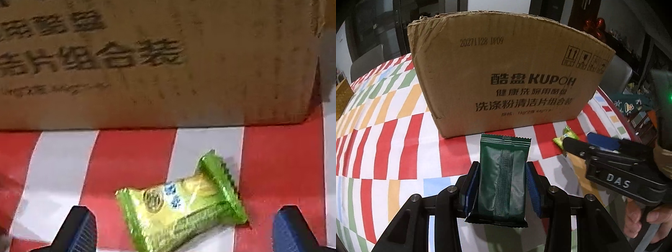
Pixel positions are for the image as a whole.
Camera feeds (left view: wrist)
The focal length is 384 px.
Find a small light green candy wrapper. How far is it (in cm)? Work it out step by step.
Position in the image: (182, 214)
Edge pixels: (129, 231), (235, 185)
Size in pixels = √((235 − 129)² + (231 − 185)²) = 116 px
True size ≈ 4.4 cm
Depth = focal length × true size / size in pixels = 384 × 4.4 / 116 = 14.6 cm
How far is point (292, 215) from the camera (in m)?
0.11
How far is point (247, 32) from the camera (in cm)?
11.6
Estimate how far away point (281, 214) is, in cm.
11.0
